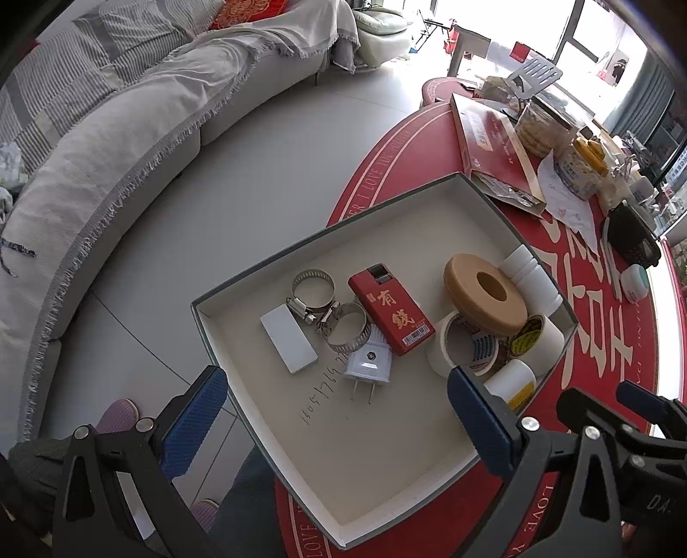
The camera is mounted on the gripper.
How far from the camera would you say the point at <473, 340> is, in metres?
0.197 m from the camera.
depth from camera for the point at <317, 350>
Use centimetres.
19.4 cm.
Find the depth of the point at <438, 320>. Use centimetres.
It's roughly 20.7 cm from the lens.
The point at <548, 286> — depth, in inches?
It's about 7.3 in away.
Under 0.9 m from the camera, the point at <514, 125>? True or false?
True
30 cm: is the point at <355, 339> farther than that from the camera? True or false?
False
